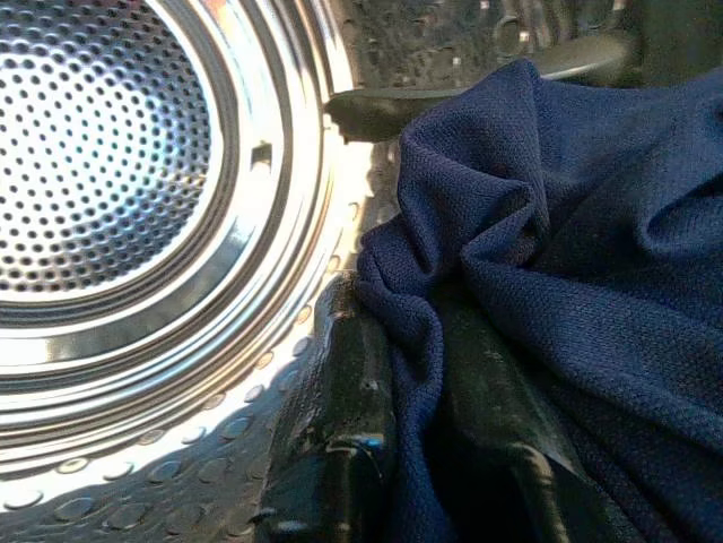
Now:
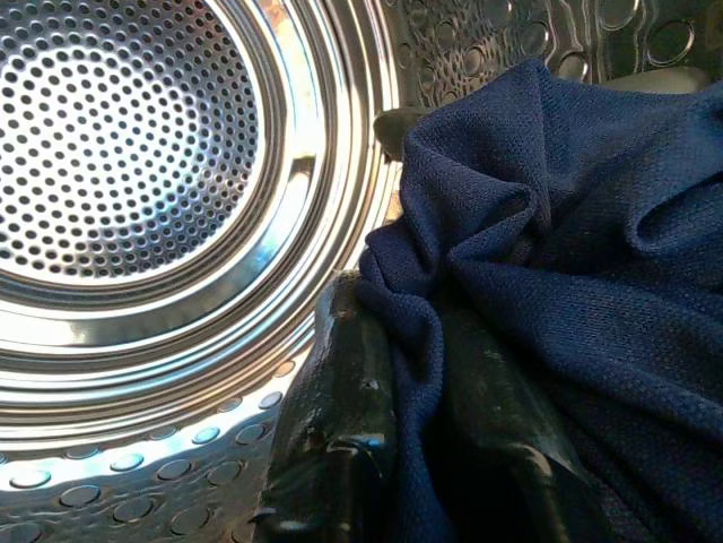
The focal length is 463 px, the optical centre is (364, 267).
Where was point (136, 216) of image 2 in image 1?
[97, 224]
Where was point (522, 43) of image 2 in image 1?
[464, 15]
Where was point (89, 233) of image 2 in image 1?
[51, 247]
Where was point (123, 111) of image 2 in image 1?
[68, 118]
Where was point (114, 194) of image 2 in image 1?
[71, 204]
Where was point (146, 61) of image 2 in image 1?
[84, 63]
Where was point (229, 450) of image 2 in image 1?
[218, 446]
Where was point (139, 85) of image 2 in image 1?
[81, 89]
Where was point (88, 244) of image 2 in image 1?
[52, 259]
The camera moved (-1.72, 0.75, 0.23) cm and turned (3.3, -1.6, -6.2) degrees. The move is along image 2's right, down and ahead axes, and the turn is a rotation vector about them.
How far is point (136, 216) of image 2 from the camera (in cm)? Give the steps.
In image 1: (97, 224)
Lens distortion: small
Corrected for the turn = (97, 224) rotated by (-3.3, 1.6, 6.2) degrees = (120, 224)
Parallax in x = 120 - 136 = -16 px
Pixels from centre = 120 - 364 = -244 px
Depth = (focal length × move right - pixels from centre × move ahead) / parallax = (463 × (-1.72) - (-244) × 0.23) / (-16) = (-796.36 - (-56.12)) / (-16) = -740.24 / (-16) = 46.3 cm
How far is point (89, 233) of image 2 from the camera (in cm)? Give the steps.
In image 1: (51, 247)
Lens distortion: small
Corrected for the turn = (51, 247) rotated by (-3.3, 1.6, 6.2) degrees = (73, 241)
Parallax in x = 73 - 89 = -16 px
Pixels from centre = 73 - 364 = -291 px
Depth = (focal length × move right - pixels from centre × move ahead) / parallax = (463 × (-1.72) - (-291) × 0.23) / (-16) = (-796.36 - (-66.93)) / (-16) = -729.43 / (-16) = 45.6 cm
